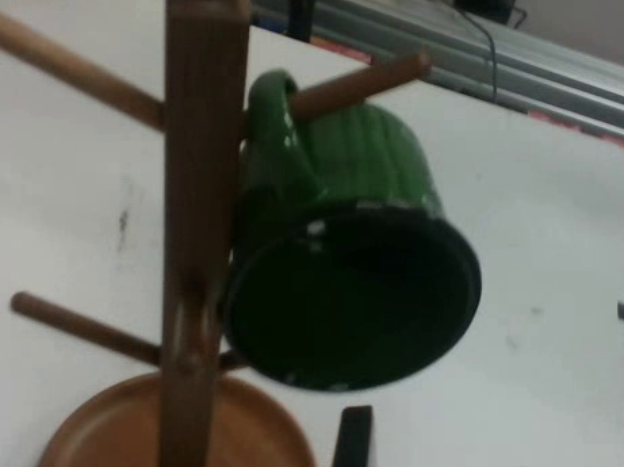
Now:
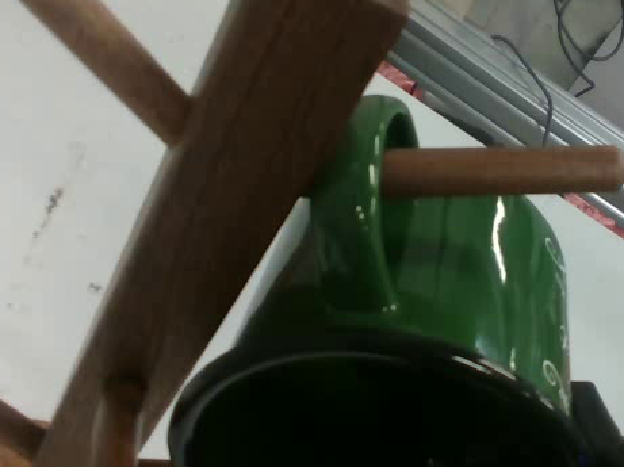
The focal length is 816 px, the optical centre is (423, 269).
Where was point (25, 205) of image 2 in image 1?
[102, 230]
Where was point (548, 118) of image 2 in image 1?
[492, 52]
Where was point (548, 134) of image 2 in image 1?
[496, 66]
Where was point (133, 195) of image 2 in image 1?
hidden
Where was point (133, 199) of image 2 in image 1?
hidden
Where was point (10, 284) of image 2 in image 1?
[113, 289]
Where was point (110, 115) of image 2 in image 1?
[140, 147]
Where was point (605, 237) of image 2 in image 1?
[564, 136]
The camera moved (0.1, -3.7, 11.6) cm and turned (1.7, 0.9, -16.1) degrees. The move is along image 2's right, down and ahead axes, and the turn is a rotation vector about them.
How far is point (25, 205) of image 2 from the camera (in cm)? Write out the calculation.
Match in image 1: (102, 230)
Lens distortion: small
Without the rotation = (102, 230) rotated by (-1.7, -0.9, 16.1) degrees = (108, 164)
Parallax in x = 108 − 25 = 83 px
Pixels from centre = 108 − 423 = -315 px
Depth = (focal length × move right − pixels from centre × move ahead) ÷ parallax = (816 × 0.1 − (-315) × 11.6) ÷ 83 = (81.6 − (-3654)) ÷ 83 = 3735.6 ÷ 83 = 45.0 cm
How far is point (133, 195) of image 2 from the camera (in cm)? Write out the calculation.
Match in image 1: hidden, so can't triangulate
Depth by eye ≈ 48.3 cm
